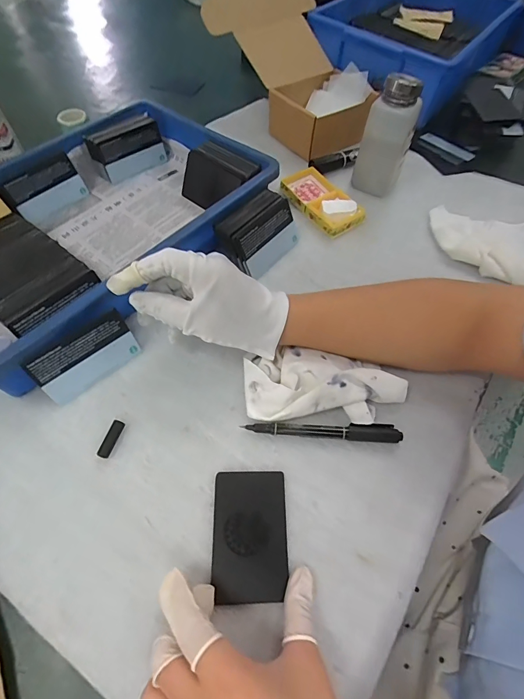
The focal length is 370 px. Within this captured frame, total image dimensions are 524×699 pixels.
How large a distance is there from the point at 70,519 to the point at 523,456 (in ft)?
4.09

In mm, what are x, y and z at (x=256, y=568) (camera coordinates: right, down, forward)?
(-4, 154, 259)

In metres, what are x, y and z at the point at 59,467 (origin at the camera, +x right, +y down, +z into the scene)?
(-0.164, 0.095, 0.296)

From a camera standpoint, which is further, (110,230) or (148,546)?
(110,230)

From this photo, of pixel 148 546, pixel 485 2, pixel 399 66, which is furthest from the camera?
pixel 485 2

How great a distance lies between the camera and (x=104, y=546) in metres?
0.27

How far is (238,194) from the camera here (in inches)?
15.10

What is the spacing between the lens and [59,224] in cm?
44.1

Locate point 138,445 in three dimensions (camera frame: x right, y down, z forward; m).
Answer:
(-0.103, 0.080, 0.306)

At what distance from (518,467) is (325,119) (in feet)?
3.67

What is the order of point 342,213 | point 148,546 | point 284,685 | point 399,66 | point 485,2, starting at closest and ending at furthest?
point 284,685 → point 148,546 → point 342,213 → point 399,66 → point 485,2

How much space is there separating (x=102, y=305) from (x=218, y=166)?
0.739ft

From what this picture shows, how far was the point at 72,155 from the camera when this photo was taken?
0.45 m

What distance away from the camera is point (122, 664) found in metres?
0.23

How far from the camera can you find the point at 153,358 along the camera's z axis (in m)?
0.35

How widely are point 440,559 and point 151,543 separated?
1.045 feet

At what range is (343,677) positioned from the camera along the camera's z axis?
0.23m

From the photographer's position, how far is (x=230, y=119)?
57.2 cm

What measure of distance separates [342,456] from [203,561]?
0.435ft

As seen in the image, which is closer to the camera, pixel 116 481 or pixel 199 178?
pixel 116 481

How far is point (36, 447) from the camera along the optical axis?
12.01 inches

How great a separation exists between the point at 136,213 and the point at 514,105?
55.3 cm
